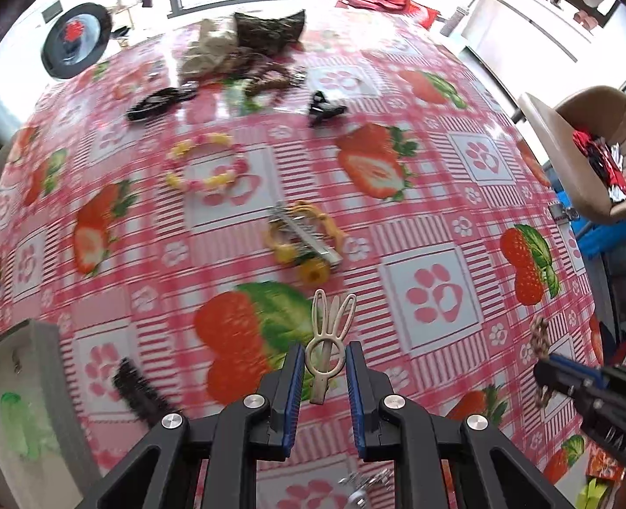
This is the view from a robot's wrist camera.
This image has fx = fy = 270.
Camera distance of the cream rabbit-shaped hair clip located at (329, 340)? Answer in a sentence.
I'd estimate 121 millimeters.
Seen from the camera, which is farther off, the bench located at (432, 226) or the small silver trinket located at (361, 484)? Answer in a sentence.
The farther one is the bench.
What is the true 3D distance from point (421, 197) to the small silver trinket located at (361, 484)? Tell me briefly.
About 223 millimeters.
Say whether point (433, 365) is located less than 200 millimeters from the camera that shot this. (yes/no)
Yes
how much further back is point (421, 197) compared to point (411, 379)
Tell me briefly.
By about 49 millimeters.
